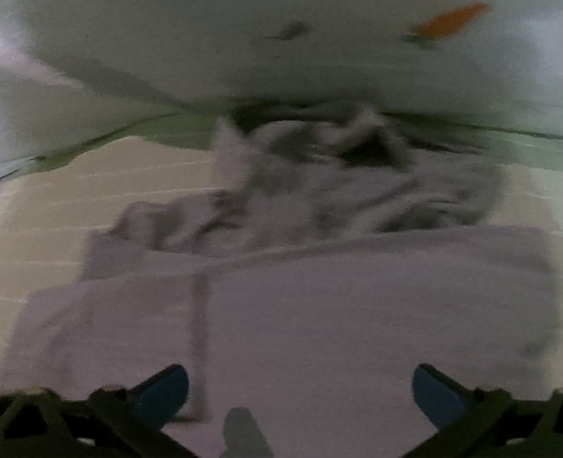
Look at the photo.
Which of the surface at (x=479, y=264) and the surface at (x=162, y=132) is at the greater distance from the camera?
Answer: The surface at (x=162, y=132)
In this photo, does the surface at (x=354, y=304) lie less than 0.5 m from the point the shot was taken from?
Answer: Yep
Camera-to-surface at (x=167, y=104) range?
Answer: Roughly 0.373 m
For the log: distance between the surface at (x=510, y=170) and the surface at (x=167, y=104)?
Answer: Roughly 0.357 m
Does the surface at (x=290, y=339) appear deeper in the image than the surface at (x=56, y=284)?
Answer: Nope
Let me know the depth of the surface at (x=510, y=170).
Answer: Roughly 0.295 m
